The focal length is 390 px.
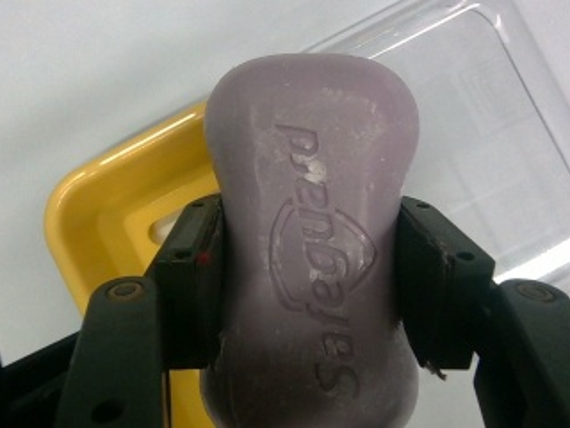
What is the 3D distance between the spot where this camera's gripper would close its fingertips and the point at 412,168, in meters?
0.074

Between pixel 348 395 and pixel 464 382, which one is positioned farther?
pixel 464 382

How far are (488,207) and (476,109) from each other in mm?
41

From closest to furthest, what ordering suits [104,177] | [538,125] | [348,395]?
[348,395], [104,177], [538,125]

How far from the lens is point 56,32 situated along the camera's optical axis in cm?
16.6

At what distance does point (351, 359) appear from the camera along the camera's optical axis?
7.4cm

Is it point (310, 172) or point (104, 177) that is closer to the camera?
point (310, 172)

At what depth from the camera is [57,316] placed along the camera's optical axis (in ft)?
0.550

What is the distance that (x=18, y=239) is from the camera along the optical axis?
168 millimetres

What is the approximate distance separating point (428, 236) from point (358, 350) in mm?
26

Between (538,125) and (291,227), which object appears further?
(538,125)

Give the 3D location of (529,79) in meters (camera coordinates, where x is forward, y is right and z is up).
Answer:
(0.162, 0.101, 0.055)

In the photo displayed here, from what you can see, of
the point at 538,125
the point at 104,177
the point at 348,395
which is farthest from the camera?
the point at 538,125

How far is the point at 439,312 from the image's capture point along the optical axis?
72 mm

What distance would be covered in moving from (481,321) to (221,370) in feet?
0.168

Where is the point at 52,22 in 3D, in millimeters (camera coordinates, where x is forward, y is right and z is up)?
(166, -103, 85)

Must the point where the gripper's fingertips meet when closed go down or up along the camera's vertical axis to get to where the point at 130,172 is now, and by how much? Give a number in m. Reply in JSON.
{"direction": "up", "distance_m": 0.023}

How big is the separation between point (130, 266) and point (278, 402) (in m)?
0.100

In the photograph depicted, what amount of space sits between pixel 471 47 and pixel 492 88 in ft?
0.063

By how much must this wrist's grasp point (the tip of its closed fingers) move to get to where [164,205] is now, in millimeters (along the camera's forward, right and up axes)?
(44, -55, 11)

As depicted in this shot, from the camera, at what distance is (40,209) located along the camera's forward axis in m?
0.167

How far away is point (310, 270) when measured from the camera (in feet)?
0.243

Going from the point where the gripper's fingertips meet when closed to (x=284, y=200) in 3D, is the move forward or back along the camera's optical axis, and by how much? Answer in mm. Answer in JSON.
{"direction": "back", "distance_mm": 40}

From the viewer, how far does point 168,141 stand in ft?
0.437

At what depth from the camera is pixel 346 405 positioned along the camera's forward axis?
0.073 meters

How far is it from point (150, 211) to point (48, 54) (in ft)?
0.282

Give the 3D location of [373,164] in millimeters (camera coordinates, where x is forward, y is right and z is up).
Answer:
(75, 17, 9)
